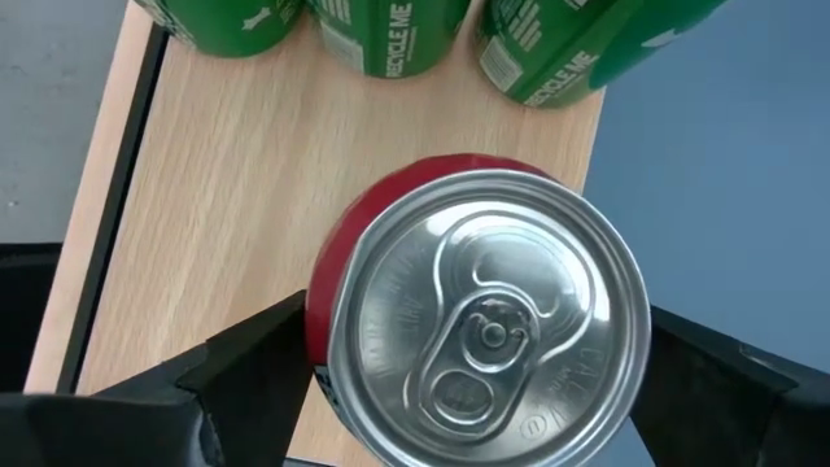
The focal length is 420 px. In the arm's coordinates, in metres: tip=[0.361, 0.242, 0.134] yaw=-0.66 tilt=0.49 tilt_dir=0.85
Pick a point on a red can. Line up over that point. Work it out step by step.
Red can: pixel (479, 330)
Spot straight below the gripper: (457, 311)
Error right in the picture ≈ 0.000 m
Error up in the picture ≈ -0.003 m
Picture right, in the arm's axes = (cos(yaw), sin(yaw)) = (cos(-0.66), sin(-0.66)) = (0.790, -0.613)
Picture up, in the arm's axes = (-sin(yaw), cos(yaw)) = (0.613, 0.790)
Move = error right · picture right + error up · picture up = 0.000 · (0.790, -0.613) + (-0.003) · (0.613, 0.790) = (-0.002, -0.002) m
New position = tip + move = (0.361, 0.242) + (-0.002, -0.002) = (0.359, 0.240) m
Length of the move = √((-0.002)² + (-0.002)²) = 0.003 m
Already lined up (within 0.02 m)? 0.003 < 0.02, so yes
